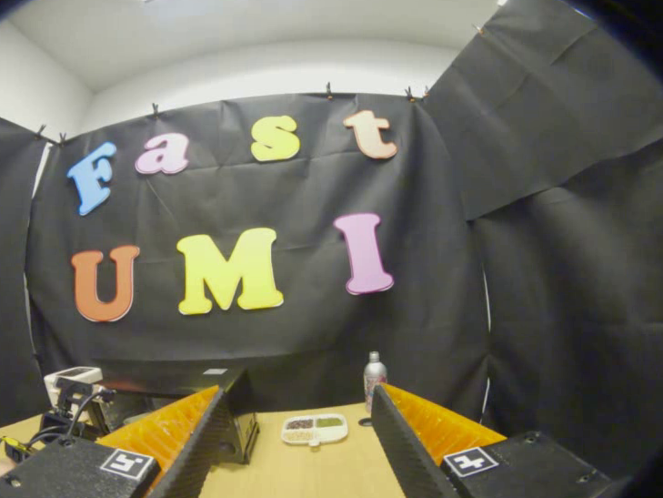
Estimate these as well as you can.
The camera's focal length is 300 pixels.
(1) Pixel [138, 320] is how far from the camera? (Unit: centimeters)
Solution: I'd estimate 83.9 centimeters.
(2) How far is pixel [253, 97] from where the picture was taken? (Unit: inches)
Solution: I'd say 46.5 inches.
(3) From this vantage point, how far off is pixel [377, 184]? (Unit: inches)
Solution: Roughly 42.1 inches.
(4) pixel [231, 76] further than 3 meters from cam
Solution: no
